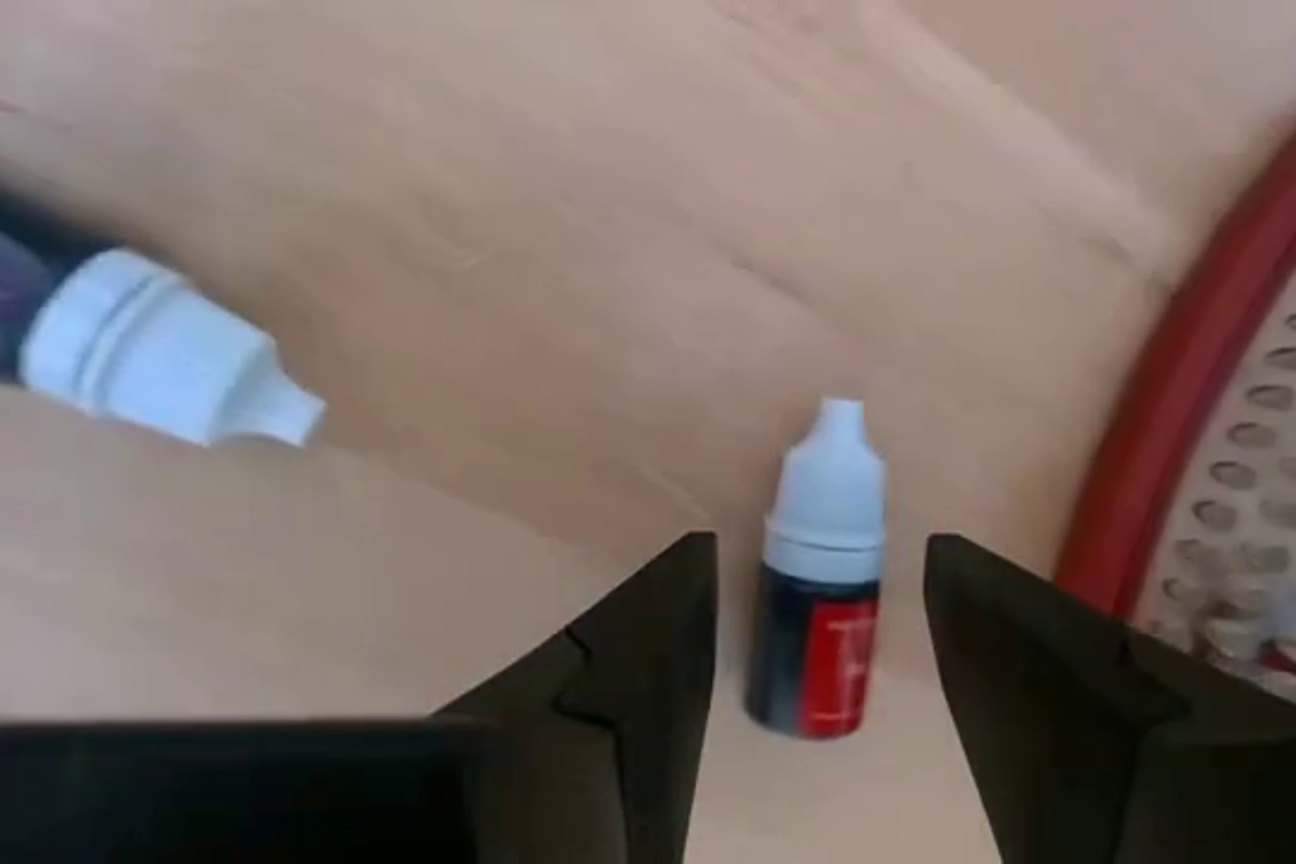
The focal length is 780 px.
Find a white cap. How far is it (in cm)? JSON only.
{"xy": [142, 356], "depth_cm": 8.4}
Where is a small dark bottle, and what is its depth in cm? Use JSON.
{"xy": [826, 536], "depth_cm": 11.6}
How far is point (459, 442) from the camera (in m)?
0.110
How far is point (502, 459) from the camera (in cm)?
11.2
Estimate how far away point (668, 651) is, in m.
0.073
